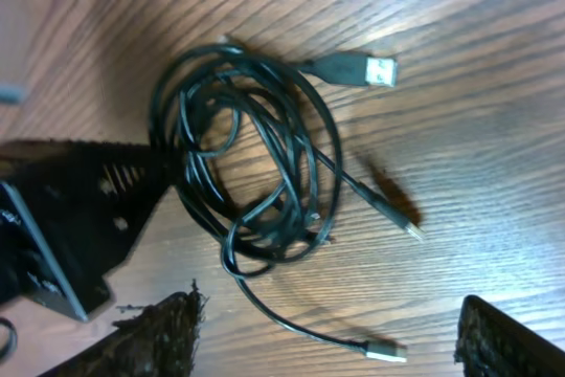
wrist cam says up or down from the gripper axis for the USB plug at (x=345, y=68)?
up
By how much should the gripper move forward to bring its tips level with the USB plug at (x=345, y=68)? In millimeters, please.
111 mm
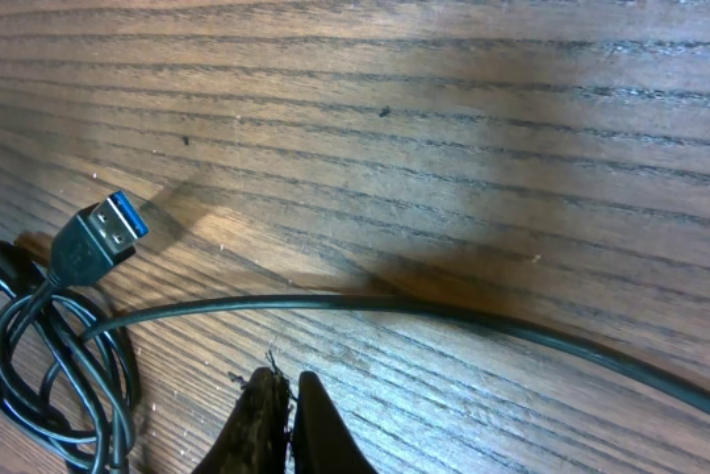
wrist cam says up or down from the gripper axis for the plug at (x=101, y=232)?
up
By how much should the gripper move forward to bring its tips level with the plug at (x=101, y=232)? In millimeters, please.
25 mm
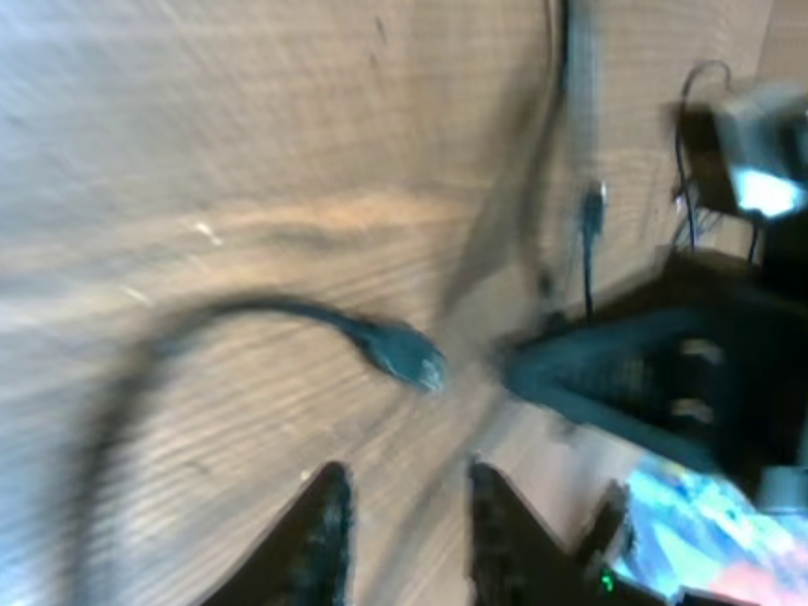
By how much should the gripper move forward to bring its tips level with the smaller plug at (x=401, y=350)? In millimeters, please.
98 mm
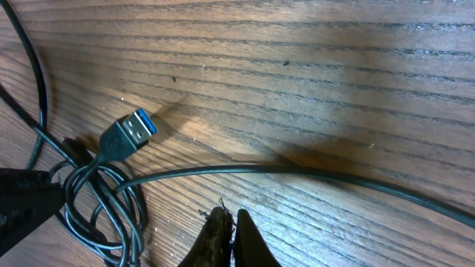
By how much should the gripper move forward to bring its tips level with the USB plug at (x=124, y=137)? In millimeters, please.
22 mm
